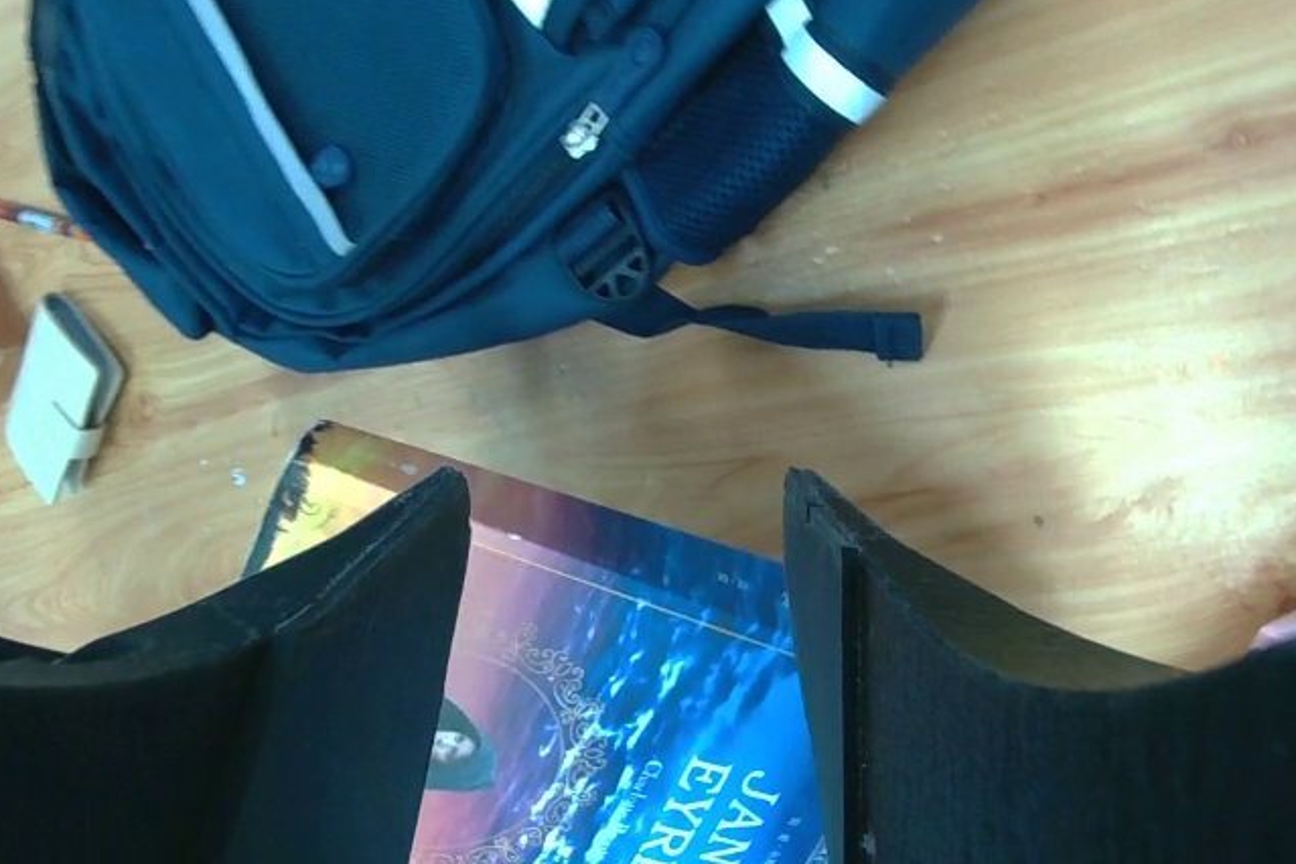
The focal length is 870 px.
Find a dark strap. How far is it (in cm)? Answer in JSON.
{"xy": [885, 335], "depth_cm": 29.9}
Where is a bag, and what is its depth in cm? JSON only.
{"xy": [424, 108], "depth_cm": 30.5}
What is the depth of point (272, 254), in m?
0.354
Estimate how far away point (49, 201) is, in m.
0.517
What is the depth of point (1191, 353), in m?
0.264
